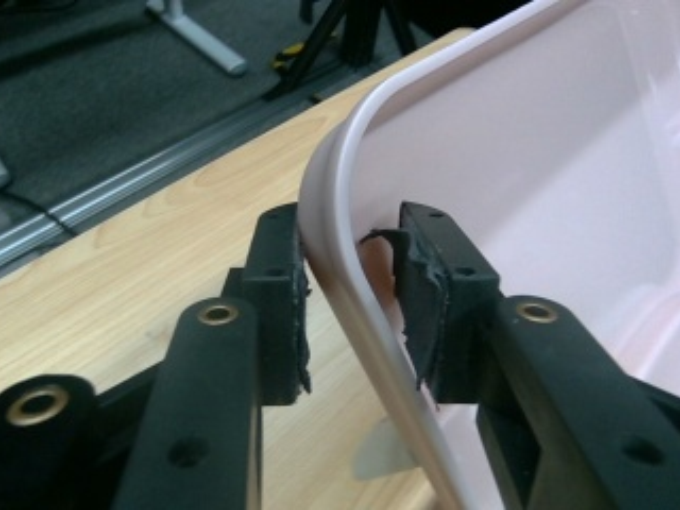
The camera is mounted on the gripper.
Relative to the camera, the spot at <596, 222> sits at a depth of 18.0 centimetres.
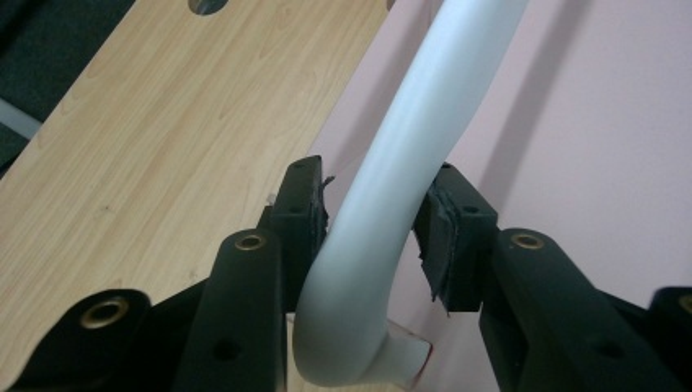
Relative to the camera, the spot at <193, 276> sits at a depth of 30.1 centimetres.
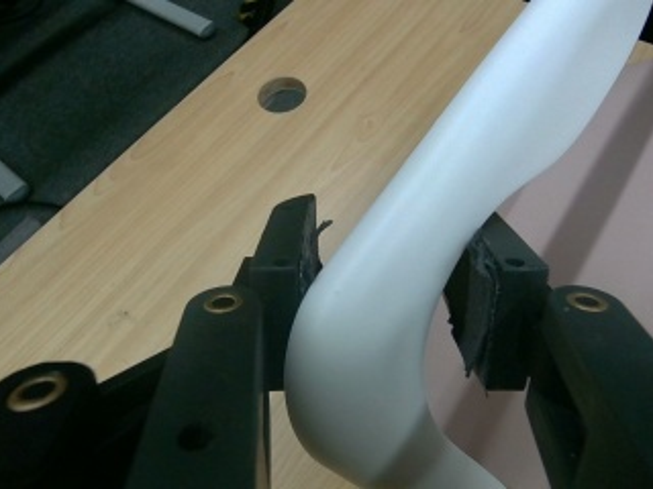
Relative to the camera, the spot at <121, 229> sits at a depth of 39.8 centimetres.
